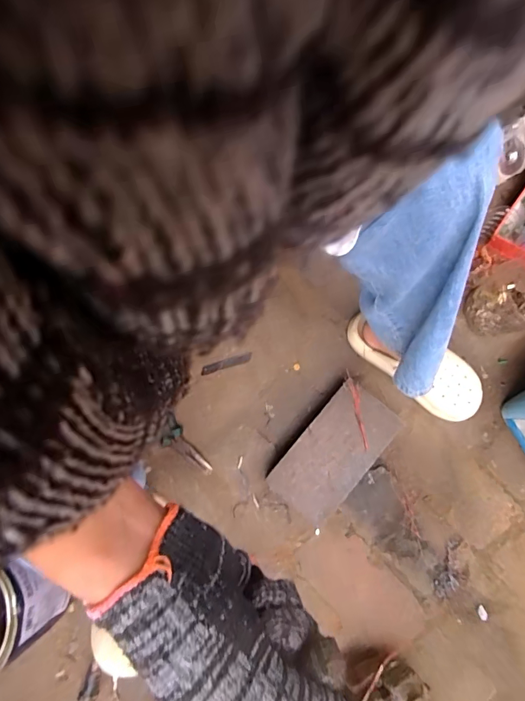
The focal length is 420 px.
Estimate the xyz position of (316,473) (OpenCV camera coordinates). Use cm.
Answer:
(8.7, 20.3, 67.4)

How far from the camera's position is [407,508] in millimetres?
715

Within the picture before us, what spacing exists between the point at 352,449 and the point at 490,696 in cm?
45.1

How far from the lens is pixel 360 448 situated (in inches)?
26.78

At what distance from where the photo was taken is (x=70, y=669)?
2.255 feet

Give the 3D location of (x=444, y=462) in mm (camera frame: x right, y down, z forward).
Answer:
(321, 201, 729)

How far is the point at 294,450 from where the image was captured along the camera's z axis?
2.250ft

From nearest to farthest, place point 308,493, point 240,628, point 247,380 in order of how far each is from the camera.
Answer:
point 240,628 < point 308,493 < point 247,380

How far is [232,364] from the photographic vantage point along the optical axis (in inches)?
30.92

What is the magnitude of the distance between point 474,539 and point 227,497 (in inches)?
16.91

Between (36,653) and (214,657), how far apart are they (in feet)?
2.42

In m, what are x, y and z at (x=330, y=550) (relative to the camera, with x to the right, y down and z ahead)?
(0.117, 0.348, 0.713)

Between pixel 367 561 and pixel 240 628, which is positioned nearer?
pixel 240 628

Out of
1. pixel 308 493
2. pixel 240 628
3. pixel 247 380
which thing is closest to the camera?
pixel 240 628

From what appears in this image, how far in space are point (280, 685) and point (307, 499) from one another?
512 millimetres

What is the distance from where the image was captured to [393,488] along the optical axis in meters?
0.72

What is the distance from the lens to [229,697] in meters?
0.17

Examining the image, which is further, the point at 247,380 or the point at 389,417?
the point at 247,380

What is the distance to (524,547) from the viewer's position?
702 mm

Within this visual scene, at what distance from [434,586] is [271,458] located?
34.5 cm

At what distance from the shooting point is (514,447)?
72.6 cm

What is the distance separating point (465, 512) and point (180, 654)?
0.68 m

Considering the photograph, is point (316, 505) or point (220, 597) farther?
point (316, 505)
